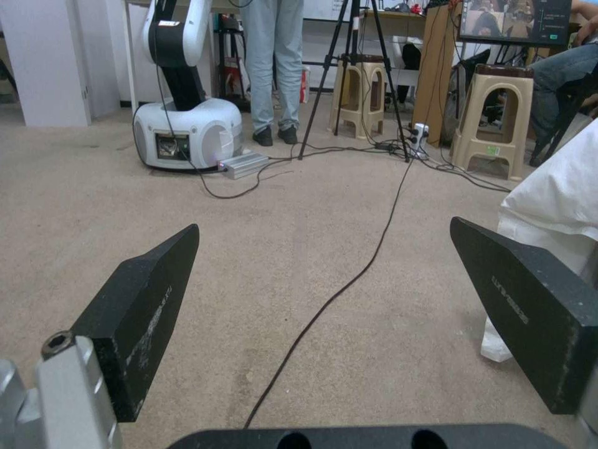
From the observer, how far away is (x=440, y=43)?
2193 millimetres

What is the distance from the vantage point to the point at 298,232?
109.5 cm

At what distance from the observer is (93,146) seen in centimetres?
178.5

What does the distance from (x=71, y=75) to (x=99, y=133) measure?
1.218 ft

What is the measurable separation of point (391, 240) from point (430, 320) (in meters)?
0.341

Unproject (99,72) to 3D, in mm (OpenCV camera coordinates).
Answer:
(-1607, -915, 2379)

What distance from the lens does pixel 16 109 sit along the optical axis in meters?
2.445

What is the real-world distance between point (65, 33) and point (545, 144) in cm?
318.0

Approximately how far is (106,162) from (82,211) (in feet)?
1.680

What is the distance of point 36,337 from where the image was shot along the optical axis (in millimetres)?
666

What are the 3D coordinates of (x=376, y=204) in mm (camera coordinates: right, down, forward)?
(332, -66, 1314)

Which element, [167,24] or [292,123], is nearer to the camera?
[167,24]

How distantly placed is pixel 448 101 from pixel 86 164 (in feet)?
7.609

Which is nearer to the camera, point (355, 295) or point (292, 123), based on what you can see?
point (355, 295)

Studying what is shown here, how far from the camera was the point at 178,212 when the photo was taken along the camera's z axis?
1170 mm

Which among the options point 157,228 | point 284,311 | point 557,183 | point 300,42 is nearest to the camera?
point 557,183

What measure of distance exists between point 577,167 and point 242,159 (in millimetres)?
1302

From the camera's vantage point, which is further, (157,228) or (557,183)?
(157,228)

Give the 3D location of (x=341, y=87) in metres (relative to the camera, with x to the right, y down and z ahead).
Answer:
(0.300, -0.752, 2.195)

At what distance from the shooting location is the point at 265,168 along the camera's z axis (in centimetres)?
160.7

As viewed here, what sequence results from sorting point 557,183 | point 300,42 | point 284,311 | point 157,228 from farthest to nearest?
point 300,42 → point 157,228 → point 284,311 → point 557,183

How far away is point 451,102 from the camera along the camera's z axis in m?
2.180

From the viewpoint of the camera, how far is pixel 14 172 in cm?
141.3
